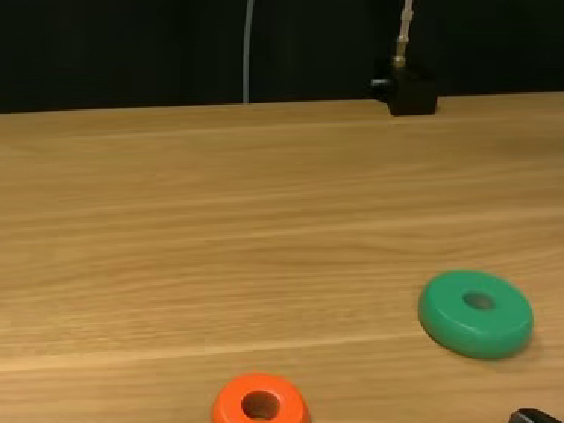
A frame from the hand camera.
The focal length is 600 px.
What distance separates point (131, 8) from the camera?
about 0.641 m
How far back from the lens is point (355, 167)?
about 0.504 m
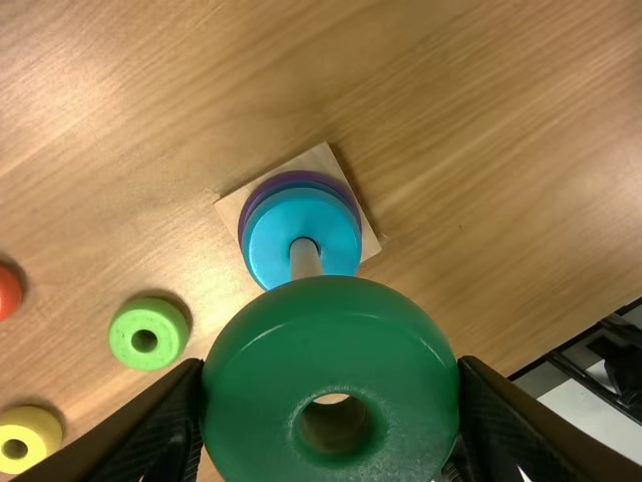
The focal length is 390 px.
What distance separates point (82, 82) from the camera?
about 0.244 m
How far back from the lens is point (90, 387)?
about 0.296 m
